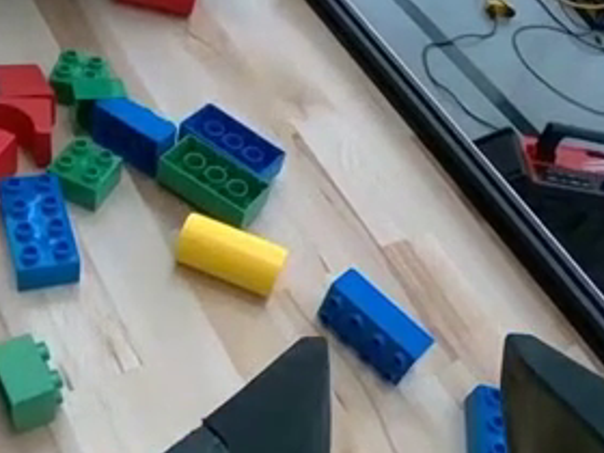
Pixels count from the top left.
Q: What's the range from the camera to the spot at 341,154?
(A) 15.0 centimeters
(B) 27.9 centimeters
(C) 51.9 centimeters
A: (C)
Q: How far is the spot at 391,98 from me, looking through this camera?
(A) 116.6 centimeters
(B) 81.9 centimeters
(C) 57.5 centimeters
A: (C)
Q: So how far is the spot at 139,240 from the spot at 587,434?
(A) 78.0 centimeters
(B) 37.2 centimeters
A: (B)
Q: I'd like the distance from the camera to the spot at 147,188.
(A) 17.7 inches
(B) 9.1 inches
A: (A)
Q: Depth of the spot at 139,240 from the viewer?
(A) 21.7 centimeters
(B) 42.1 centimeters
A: (B)
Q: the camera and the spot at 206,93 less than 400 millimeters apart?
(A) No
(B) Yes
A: (A)
